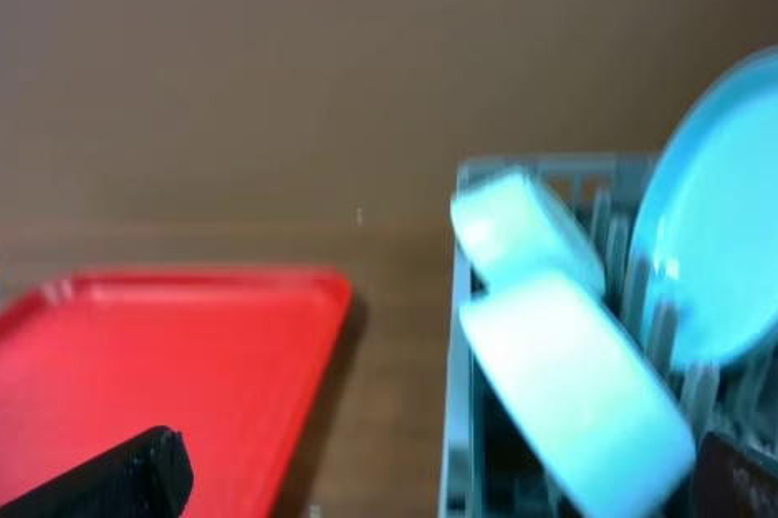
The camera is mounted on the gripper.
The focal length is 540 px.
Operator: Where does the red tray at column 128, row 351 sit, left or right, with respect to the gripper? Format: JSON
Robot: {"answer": "left"}
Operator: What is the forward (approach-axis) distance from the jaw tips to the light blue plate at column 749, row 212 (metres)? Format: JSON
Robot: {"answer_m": 0.235}
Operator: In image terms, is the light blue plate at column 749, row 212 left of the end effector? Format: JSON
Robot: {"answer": false}
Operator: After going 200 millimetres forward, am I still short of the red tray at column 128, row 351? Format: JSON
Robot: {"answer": true}
